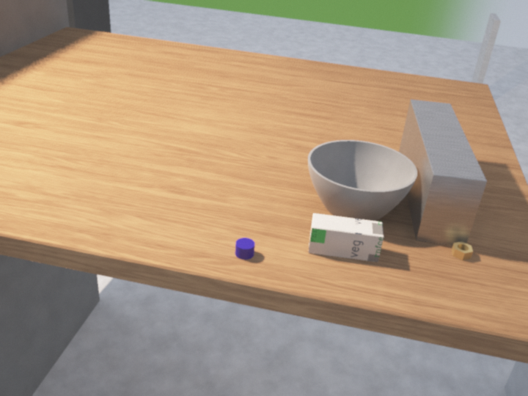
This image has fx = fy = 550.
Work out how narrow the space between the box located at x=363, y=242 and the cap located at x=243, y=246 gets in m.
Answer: 0.059
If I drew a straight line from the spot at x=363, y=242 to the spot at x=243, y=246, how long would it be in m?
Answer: 0.125
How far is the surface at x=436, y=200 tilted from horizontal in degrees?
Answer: 90
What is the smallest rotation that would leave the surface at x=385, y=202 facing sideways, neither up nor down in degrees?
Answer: 20
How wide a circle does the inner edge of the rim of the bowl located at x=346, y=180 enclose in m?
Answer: 0.124
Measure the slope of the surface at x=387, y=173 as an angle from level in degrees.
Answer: 65
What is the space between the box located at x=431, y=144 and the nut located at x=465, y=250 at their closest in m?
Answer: 0.005
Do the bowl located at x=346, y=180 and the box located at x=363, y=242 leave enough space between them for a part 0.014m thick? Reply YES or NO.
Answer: YES.
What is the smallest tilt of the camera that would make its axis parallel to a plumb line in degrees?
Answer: 59
